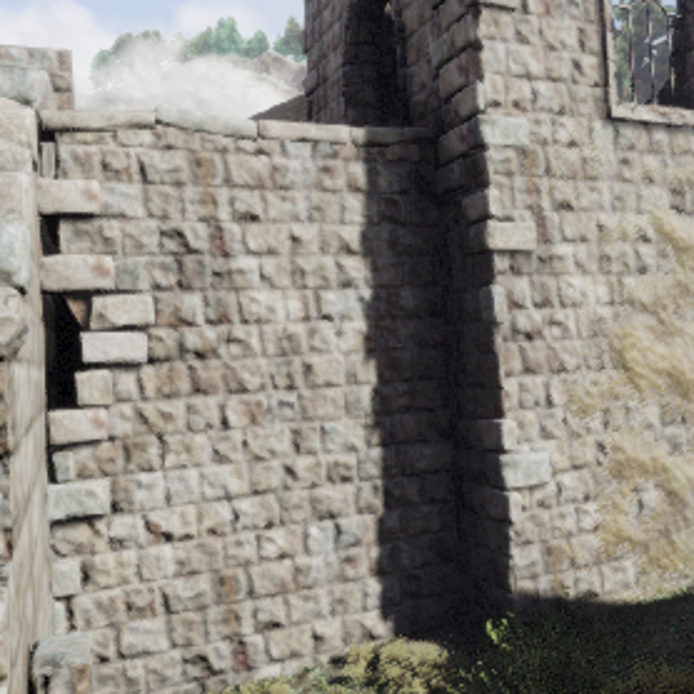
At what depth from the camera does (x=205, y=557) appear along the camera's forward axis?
949cm

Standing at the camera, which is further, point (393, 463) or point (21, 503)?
point (393, 463)

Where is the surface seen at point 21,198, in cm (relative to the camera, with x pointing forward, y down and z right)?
(597, -108, -235)

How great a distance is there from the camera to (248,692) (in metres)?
9.23

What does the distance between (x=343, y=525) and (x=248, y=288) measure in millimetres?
3219

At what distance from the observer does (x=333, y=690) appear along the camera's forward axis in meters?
9.37

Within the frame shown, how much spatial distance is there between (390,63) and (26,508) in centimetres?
1253

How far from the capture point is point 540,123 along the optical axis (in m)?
10.0

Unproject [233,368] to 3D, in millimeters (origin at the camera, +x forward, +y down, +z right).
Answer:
(9719, 259, -1346)

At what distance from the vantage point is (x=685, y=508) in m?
10.7

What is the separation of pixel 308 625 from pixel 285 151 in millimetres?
5920

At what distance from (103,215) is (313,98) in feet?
22.8

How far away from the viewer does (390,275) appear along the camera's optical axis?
10567 millimetres

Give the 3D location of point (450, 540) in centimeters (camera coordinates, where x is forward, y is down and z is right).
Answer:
(1074, 262, 142)

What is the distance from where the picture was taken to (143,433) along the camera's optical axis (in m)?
9.29

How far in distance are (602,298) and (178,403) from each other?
5.54m

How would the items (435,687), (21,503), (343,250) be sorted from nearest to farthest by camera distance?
(21,503)
(435,687)
(343,250)

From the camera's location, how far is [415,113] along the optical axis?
1133 centimetres

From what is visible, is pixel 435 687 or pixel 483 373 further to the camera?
pixel 483 373

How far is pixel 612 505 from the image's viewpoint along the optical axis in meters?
10.2

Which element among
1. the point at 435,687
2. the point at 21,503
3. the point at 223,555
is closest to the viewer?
the point at 21,503

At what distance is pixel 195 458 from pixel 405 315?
3282mm
